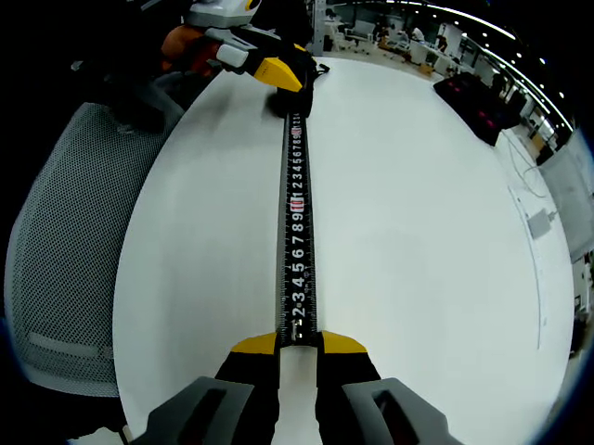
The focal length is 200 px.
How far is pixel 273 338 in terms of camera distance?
93 mm

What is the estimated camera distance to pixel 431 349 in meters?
0.115

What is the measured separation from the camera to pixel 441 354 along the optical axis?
11.2cm

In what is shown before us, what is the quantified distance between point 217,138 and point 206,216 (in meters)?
0.116

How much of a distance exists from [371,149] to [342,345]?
0.194 m

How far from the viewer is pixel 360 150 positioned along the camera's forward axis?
0.192m

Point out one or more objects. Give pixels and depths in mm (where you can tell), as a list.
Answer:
- case (289, 92)
- blade (299, 231): 139 mm

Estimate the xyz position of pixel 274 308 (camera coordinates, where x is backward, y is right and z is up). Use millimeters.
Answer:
(-133, -18, -52)

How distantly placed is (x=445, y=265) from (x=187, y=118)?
1.311 feet

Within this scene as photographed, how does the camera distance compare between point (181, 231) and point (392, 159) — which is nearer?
point (181, 231)

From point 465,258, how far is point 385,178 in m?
0.118

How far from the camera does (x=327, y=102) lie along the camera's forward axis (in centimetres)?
23.3

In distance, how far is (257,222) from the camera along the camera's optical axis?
0.161 meters

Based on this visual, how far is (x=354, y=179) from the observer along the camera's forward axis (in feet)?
0.577

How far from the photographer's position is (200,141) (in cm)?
21.2

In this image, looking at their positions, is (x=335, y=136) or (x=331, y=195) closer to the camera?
(x=331, y=195)

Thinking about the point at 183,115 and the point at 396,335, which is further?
the point at 183,115

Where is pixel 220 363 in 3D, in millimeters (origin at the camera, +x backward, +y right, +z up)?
(-116, -59, -96)
